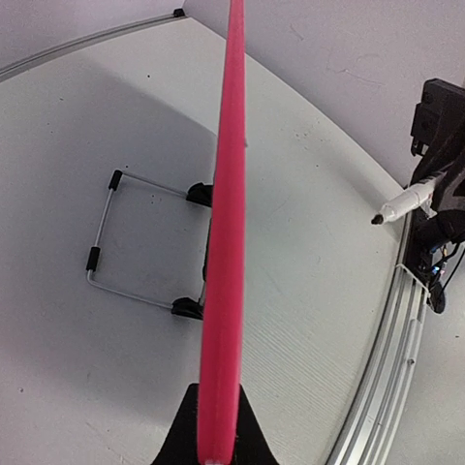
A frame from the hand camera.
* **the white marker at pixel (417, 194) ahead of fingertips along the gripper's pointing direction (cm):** 6.4
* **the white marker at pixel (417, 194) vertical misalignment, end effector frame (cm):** 4.4 up
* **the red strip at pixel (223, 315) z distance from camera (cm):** 5.2
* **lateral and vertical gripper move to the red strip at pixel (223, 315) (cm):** 0.1 to the right, then 5.2 up
